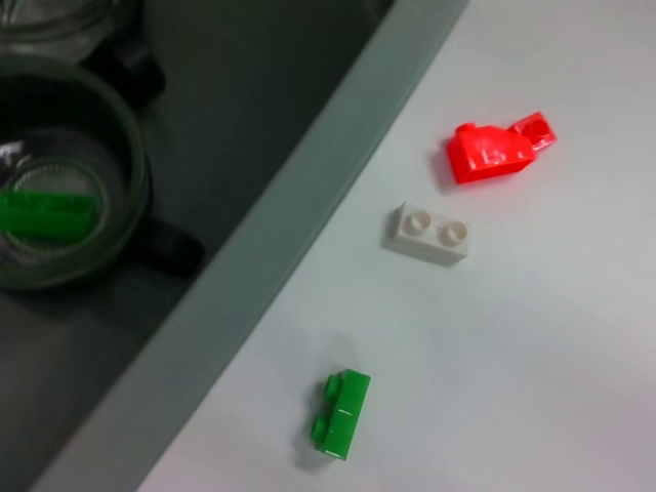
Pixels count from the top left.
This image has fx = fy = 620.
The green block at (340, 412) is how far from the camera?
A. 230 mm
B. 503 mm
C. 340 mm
A. 230 mm
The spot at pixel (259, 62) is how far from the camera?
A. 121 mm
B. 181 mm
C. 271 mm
C. 271 mm
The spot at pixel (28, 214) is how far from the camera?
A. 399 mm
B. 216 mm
B. 216 mm
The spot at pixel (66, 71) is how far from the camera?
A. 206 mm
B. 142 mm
A. 206 mm
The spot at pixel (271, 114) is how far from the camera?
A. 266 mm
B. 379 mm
A. 266 mm
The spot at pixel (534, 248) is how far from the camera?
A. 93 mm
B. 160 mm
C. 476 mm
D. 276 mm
D. 276 mm
